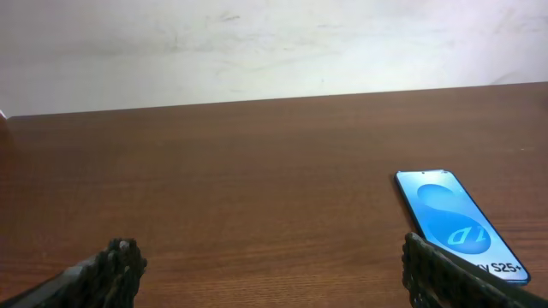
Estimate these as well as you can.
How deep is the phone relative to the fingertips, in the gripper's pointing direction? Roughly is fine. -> 0.16 metres
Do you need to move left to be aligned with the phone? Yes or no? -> no
